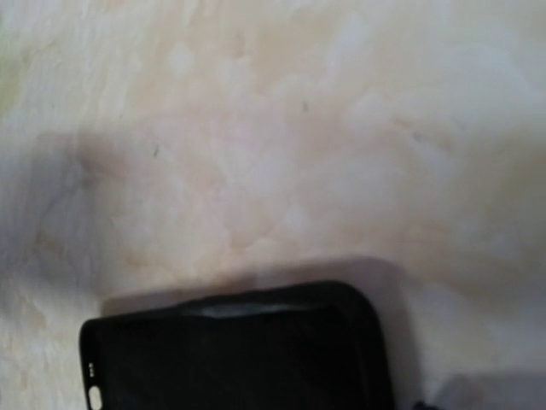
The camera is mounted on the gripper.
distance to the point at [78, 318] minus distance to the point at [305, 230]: 3.6 inches
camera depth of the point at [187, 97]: 6.4 inches
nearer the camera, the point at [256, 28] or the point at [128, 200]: the point at [256, 28]
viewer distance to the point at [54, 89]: 10.0 inches
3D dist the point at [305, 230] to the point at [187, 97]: 2.9 inches
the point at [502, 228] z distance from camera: 3.5 inches
